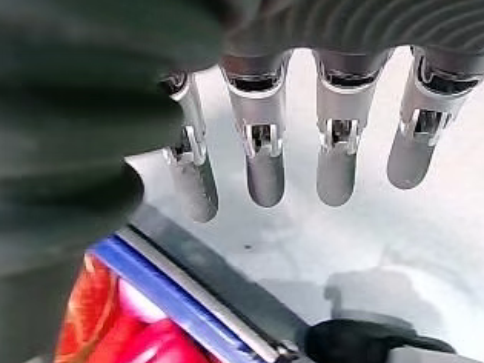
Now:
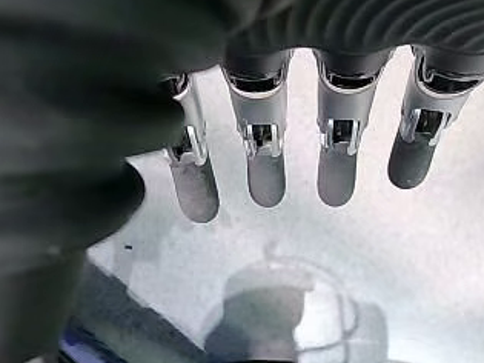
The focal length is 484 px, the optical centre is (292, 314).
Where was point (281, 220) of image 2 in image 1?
[361, 214]
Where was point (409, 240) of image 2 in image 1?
[473, 221]
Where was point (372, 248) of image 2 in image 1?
[440, 230]
